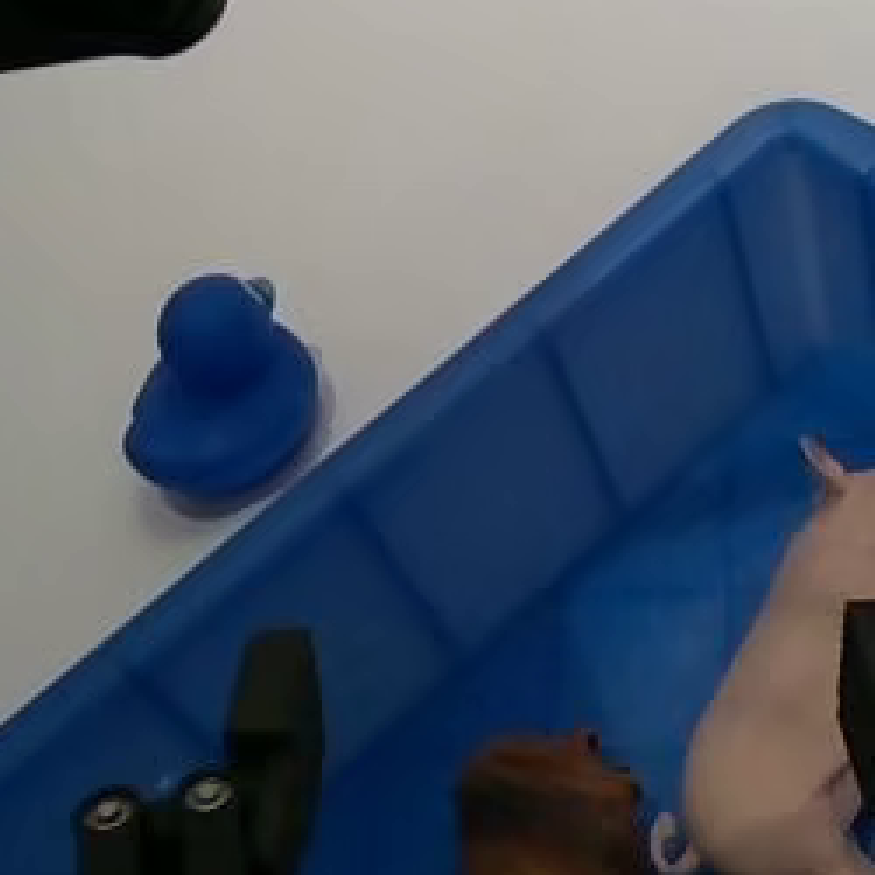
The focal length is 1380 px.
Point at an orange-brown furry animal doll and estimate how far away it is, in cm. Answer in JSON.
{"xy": [551, 817], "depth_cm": 23.8}
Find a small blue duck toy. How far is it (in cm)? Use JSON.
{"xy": [232, 397], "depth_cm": 32.6}
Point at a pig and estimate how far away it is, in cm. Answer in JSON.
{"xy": [768, 799], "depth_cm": 23.5}
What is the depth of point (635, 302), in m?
0.266
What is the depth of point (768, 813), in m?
0.234
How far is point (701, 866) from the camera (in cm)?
25.1
